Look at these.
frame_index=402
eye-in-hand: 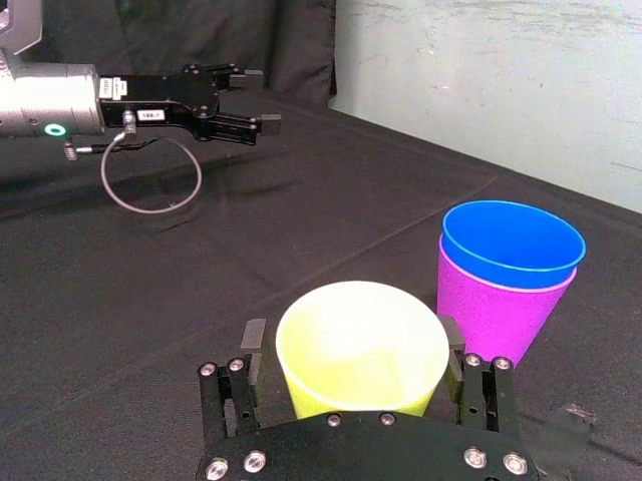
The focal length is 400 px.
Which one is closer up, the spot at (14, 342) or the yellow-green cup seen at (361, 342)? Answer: yellow-green cup seen at (361, 342)
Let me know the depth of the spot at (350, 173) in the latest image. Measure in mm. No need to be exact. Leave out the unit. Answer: 471
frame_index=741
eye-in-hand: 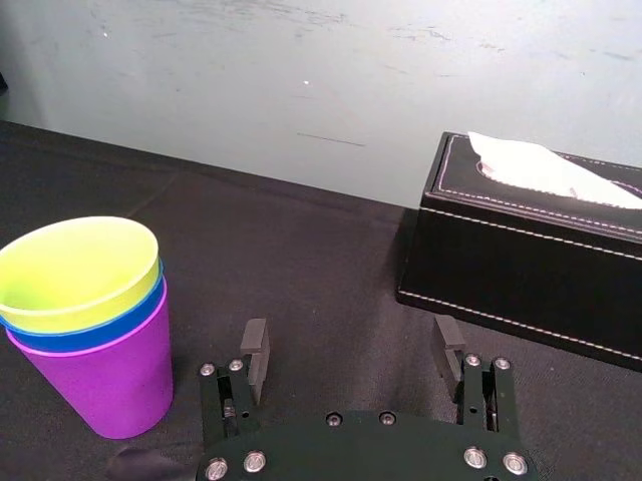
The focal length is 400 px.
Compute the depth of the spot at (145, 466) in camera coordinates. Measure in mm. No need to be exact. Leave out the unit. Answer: 195
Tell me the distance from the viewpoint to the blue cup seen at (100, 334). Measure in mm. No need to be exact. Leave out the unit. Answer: 151
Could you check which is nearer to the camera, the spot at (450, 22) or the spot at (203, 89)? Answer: spot at (450, 22)
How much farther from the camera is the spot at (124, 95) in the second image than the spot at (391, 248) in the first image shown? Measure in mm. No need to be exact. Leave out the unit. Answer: 444
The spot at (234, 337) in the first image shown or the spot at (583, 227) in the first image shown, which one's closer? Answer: spot at (234, 337) in the first image shown
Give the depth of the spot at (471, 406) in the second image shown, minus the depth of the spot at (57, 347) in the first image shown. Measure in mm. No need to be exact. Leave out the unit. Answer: -106
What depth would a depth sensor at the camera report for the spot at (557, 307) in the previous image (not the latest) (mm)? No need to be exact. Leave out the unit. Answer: 278
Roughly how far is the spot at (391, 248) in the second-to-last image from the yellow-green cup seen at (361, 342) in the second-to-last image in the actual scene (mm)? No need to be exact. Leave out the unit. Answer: 167
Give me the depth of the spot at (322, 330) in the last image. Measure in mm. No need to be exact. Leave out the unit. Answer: 277
